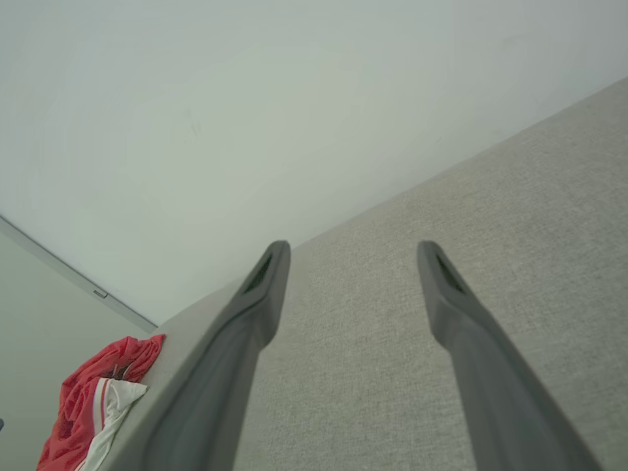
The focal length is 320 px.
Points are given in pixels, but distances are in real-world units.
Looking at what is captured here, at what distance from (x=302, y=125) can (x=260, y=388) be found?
455mm

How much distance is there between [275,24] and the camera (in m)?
0.52

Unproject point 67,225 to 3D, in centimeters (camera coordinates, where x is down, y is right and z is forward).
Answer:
(-2.7, -65.3, 90.2)

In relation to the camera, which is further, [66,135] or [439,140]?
[66,135]

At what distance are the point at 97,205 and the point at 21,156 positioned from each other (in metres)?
0.20

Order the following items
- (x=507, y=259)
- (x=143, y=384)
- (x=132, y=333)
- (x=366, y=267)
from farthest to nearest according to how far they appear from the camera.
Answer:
(x=132, y=333), (x=143, y=384), (x=366, y=267), (x=507, y=259)

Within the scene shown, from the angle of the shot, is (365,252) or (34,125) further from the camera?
(34,125)

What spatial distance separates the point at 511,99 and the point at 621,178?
344 millimetres

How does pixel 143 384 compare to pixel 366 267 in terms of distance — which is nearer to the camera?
pixel 366 267

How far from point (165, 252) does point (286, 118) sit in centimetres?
51.3

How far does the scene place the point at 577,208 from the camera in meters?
0.23

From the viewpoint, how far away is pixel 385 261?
33.4 centimetres

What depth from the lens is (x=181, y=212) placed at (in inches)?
31.11

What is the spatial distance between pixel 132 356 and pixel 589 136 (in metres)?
0.69

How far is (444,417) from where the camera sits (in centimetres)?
18.7

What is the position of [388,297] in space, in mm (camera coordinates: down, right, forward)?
(57, 69, 290)

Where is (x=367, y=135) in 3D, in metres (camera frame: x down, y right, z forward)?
(-0.186, 0.100, 0.584)

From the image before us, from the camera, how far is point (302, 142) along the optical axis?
2.035 feet

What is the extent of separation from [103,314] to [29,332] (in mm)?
177

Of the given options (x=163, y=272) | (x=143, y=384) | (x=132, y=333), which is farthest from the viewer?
(x=132, y=333)

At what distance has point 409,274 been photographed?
0.968 feet

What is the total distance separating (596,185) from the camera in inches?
9.04

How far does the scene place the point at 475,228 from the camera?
0.924 feet
